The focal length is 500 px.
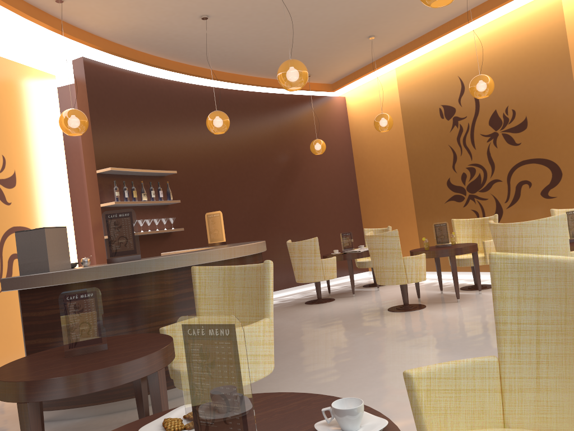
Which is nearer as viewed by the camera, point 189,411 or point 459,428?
point 189,411

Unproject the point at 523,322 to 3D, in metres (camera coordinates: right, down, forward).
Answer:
(0.76, 0.35, 1.60)

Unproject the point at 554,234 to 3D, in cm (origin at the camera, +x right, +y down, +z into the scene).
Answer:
(228, 17, 424)

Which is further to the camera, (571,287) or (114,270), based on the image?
(114,270)

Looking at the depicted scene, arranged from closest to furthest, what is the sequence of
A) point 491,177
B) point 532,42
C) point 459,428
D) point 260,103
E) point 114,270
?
point 459,428 < point 114,270 < point 532,42 < point 491,177 < point 260,103

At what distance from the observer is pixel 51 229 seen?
382 cm

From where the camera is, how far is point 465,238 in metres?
7.50

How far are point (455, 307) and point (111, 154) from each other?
4.89 m

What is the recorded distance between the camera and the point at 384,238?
6.00 metres

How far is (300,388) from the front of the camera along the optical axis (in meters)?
3.70

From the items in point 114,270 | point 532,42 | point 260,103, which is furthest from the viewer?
point 260,103

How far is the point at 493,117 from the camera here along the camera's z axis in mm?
7558

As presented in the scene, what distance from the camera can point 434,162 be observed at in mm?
8622

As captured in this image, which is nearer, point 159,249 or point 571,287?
point 571,287

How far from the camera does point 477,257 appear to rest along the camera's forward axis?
6.62 metres

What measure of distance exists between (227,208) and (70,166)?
2.56 metres

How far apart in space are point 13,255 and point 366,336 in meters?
4.30

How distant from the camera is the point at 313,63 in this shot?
8669mm

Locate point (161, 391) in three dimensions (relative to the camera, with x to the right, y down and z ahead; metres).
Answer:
(-0.61, 0.86, 2.42)

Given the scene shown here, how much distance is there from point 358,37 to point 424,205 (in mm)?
3144

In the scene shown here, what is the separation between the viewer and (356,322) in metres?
5.83

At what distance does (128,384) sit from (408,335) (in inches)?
105

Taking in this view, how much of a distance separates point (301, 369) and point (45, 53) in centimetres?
527
